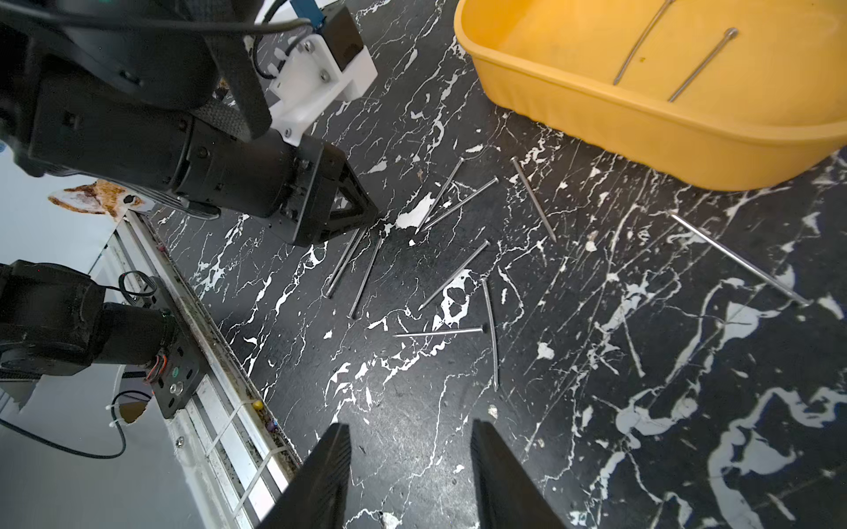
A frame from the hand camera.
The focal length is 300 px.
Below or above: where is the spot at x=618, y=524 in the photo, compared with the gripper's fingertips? below
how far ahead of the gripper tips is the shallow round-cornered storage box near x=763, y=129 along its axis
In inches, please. 3.0 inches
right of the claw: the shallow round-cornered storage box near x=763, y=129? yes
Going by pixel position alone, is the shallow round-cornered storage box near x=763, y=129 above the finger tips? yes
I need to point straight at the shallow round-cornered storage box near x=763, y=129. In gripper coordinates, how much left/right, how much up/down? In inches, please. 5.9 inches right, 3.2 inches up
